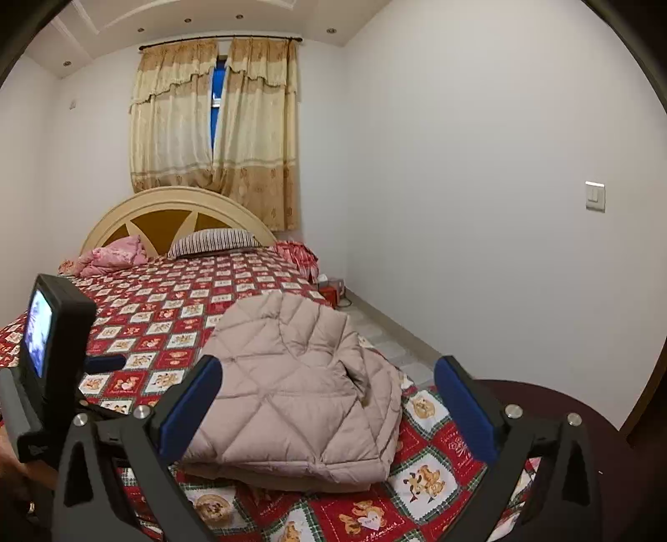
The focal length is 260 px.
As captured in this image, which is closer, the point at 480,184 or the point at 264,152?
the point at 480,184

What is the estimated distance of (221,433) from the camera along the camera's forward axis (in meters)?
0.195

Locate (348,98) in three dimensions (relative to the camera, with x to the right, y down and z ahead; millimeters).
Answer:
(195, -1648, 1820)

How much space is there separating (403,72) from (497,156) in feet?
3.007

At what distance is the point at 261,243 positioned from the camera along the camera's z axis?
203.0 cm

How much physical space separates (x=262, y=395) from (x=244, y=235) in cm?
159.7

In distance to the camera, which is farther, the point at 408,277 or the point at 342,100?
the point at 342,100

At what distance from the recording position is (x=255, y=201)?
1.970 metres

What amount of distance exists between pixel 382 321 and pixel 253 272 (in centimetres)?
112.8

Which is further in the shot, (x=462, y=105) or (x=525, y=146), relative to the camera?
(x=462, y=105)

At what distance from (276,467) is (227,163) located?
2096 mm

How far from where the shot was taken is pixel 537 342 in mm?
757

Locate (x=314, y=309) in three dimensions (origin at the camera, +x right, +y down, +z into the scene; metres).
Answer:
(-0.018, 0.037, 0.381)

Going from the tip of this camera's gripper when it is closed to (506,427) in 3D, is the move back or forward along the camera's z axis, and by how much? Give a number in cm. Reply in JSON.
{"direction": "back", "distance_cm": 7.0}

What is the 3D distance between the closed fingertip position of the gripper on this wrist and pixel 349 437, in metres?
0.126

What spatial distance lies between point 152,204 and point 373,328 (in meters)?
2.044

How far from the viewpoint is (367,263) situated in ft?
6.708

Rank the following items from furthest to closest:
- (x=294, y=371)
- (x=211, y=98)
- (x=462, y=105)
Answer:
(x=211, y=98), (x=462, y=105), (x=294, y=371)

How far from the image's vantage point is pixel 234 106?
1.614m

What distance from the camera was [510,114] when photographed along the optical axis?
2.181 ft

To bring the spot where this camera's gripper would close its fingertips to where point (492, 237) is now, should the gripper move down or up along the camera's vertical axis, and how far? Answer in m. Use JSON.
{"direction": "up", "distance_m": 0.244}

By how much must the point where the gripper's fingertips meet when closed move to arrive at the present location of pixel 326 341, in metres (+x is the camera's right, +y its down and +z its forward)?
(-0.001, 0.040, 0.207)

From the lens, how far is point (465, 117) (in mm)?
893

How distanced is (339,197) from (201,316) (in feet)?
5.981

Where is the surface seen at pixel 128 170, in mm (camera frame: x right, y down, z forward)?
(-1636, -944, 1479)

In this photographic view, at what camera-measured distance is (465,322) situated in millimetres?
1162

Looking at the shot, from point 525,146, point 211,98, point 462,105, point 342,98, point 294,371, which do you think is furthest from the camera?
point 342,98
